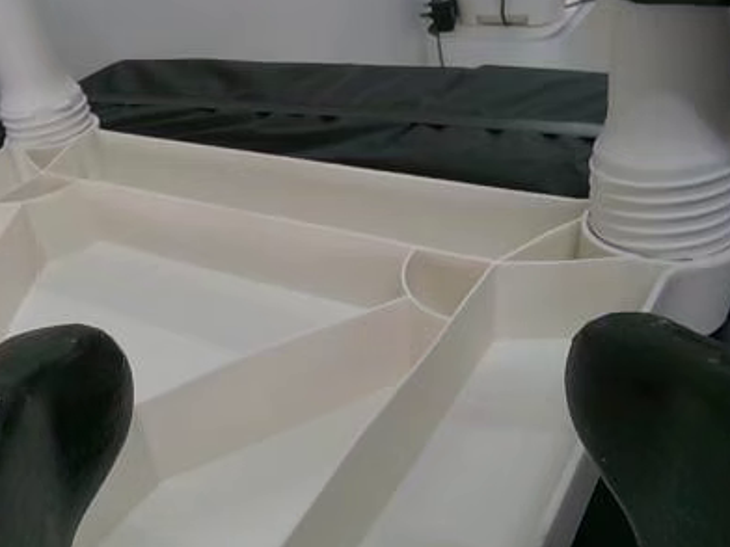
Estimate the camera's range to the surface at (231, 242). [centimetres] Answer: 33.6
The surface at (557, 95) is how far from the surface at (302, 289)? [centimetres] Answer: 28.0
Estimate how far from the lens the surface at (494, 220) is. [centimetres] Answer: 32.3
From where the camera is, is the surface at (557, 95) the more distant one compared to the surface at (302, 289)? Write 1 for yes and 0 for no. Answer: 1
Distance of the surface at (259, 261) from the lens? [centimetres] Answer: 32.9
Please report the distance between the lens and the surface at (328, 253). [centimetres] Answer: 30.5
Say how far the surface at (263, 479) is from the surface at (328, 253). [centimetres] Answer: 10.8
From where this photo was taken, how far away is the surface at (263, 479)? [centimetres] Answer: 22.3
